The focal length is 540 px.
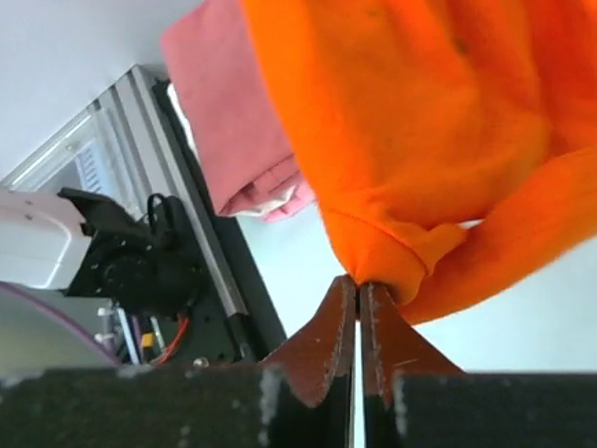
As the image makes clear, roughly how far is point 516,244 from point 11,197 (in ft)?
1.186

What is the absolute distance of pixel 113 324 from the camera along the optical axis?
1.965 ft

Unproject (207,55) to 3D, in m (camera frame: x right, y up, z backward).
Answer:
(-0.089, 0.168, -0.552)

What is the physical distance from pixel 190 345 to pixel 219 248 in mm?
98

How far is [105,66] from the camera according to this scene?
0.717 meters

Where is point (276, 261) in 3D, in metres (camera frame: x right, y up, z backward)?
(-0.019, -0.035, -0.517)

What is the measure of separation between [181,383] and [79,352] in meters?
0.630

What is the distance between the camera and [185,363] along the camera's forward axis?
530 mm

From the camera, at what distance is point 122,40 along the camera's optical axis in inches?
27.31

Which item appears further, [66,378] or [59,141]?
[59,141]

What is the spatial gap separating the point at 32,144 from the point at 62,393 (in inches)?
32.55

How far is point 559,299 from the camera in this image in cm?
38.0

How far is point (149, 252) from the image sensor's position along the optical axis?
1.598ft

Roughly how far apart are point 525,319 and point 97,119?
57.1cm

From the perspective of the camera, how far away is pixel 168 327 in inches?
21.68

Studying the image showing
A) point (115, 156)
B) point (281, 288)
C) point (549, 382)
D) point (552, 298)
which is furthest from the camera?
point (115, 156)

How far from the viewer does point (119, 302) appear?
48.4cm

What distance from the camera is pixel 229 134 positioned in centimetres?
50.7

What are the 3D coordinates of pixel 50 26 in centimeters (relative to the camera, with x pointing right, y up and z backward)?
(-28.1, 22.6, -64.8)

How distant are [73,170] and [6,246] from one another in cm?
32.9

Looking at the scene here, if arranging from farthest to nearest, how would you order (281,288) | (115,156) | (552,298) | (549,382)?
(115,156), (281,288), (552,298), (549,382)

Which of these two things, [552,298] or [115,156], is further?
[115,156]

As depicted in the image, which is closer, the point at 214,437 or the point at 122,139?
the point at 214,437
